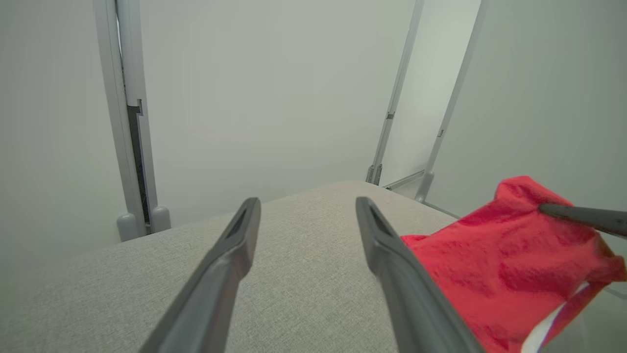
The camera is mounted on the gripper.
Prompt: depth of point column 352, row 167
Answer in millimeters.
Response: 1139 millimeters.

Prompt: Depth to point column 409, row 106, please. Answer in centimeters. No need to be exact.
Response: 126 centimeters.

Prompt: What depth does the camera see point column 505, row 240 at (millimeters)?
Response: 273 millimeters.

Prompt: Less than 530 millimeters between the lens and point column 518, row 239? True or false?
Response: True.

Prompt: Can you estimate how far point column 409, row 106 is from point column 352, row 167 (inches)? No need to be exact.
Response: 19 inches.

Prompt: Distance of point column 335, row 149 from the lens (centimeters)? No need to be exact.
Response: 100 centimeters.

